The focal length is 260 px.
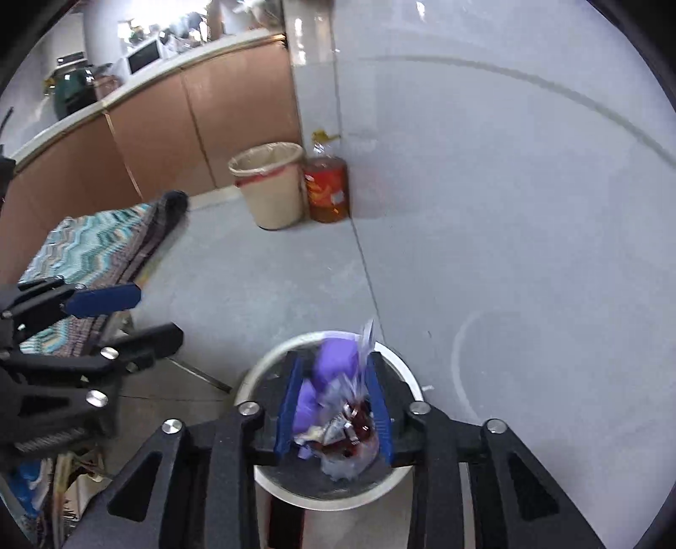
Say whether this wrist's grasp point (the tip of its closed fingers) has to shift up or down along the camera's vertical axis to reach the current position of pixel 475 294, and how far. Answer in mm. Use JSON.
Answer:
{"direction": "up", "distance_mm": 36}

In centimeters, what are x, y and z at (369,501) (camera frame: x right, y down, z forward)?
(4.1, 23.6, 22.5)

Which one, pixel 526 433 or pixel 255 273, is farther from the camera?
pixel 255 273

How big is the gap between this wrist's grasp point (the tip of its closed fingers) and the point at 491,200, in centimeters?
15.0

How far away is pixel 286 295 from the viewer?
0.777m

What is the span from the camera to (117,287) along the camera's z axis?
0.129m

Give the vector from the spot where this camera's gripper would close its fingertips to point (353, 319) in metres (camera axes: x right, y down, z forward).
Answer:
(0.052, 0.030, 0.577)

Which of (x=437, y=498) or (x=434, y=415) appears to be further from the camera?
(x=434, y=415)

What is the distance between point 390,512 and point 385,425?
51.6 centimetres

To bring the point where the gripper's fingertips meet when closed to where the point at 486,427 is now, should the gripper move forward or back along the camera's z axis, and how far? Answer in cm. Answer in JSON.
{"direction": "back", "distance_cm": 6.8}

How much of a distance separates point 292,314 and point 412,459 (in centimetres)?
68.5

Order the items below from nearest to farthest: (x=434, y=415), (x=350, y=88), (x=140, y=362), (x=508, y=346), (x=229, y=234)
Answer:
(x=434, y=415) → (x=140, y=362) → (x=508, y=346) → (x=350, y=88) → (x=229, y=234)

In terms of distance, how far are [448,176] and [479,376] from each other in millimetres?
182

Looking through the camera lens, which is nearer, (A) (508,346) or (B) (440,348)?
(A) (508,346)

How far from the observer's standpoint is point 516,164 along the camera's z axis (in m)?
0.110

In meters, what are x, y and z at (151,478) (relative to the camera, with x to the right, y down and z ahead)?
(-0.050, 0.050, 0.044)

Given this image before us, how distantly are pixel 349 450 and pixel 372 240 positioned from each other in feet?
1.594

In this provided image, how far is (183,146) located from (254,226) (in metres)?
0.540

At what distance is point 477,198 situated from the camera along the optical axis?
0.541 feet

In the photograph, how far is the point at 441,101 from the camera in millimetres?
166

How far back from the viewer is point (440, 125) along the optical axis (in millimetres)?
184

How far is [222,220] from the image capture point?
107.7 cm

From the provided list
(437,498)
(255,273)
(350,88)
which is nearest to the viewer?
(437,498)

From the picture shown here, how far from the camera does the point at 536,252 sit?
0.373ft

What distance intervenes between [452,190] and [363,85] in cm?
37.5

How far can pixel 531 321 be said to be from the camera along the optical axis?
0.127m

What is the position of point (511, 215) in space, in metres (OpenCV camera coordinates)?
(0.112, -0.050, 0.131)
